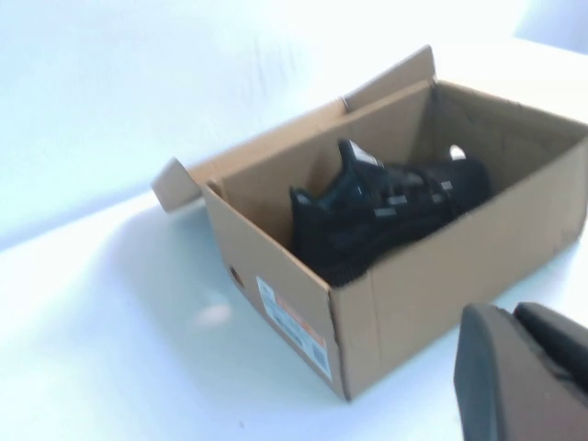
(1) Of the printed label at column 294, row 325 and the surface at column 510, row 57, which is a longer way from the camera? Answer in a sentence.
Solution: Of the printed label at column 294, row 325 and the surface at column 510, row 57, the more remote from the camera is the surface at column 510, row 57.
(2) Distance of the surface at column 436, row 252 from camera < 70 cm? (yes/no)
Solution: yes
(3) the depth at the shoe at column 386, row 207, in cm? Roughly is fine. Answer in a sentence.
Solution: The shoe at column 386, row 207 is at a depth of 56 cm.
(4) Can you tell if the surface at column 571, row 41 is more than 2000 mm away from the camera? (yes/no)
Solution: no
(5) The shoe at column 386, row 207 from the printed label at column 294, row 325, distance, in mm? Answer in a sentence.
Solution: In the real scene, the shoe at column 386, row 207 and the printed label at column 294, row 325 are separated by 157 mm, point to point.
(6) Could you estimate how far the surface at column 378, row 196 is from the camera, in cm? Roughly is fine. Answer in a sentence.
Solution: Seen from the camera, the surface at column 378, row 196 lies at a depth of 56 cm.
